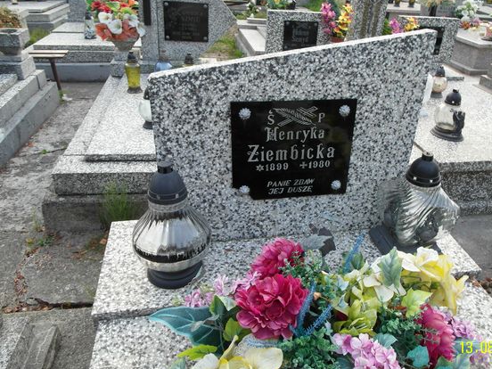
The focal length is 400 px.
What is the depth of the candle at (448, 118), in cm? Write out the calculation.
Endpoints: (455, 88), (447, 140)
Real size: about 29.0 cm
Apparent size = sqrt((455 - 447)^2 + (140 - 88)^2) = 53 px
Depth = focal length * real size / apparent size = 400 * 29.0 / 53 = 218.9 cm
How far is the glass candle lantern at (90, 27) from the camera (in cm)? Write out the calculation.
Endpoints: (85, 12), (90, 39)
Real size: about 28.2 cm
Apparent size = sqrt((90 - 85)^2 + (39 - 12)^2) = 27 px
Depth = focal length * real size / apparent size = 400 * 28.2 / 27 = 417.8 cm
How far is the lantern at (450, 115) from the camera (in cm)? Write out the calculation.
Endpoints: (453, 89), (446, 140)
Real size: about 28.7 cm
Apparent size = sqrt((453 - 446)^2 + (140 - 89)^2) = 51 px
Depth = focal length * real size / apparent size = 400 * 28.7 / 51 = 225.1 cm
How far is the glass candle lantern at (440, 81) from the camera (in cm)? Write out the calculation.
Endpoints: (441, 65), (438, 97)
Real size: about 24.8 cm
Apparent size = sqrt((441 - 438)^2 + (97 - 65)^2) = 32 px
Depth = focal length * real size / apparent size = 400 * 24.8 / 32 = 310.0 cm
